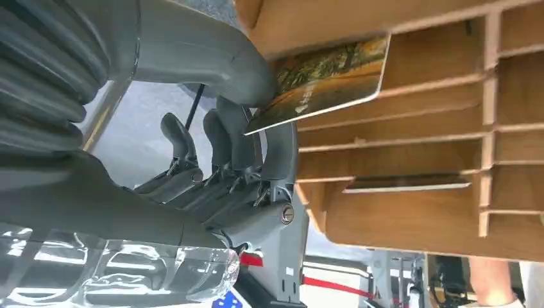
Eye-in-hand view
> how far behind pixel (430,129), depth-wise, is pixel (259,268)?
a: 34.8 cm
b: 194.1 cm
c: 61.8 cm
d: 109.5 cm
d
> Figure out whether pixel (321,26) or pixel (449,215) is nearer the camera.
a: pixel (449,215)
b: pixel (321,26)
b
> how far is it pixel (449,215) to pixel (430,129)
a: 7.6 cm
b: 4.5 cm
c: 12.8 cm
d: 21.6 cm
a
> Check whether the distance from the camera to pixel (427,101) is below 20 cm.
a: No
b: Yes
b
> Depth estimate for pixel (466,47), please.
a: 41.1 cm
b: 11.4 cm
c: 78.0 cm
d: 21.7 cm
b
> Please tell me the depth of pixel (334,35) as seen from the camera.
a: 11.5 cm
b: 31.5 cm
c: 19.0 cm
a
